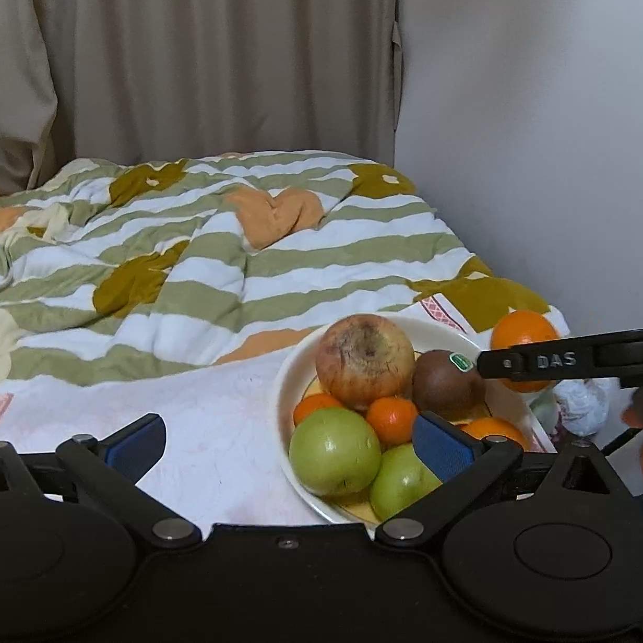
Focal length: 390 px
[request] Which half of the photo could you skip when looking for the kiwi, right or left?
[reply] left
[request] Suppose a camera move to centre the kiwi is too large. Which side of centre will the kiwi end up on, left or right?
[reply] left
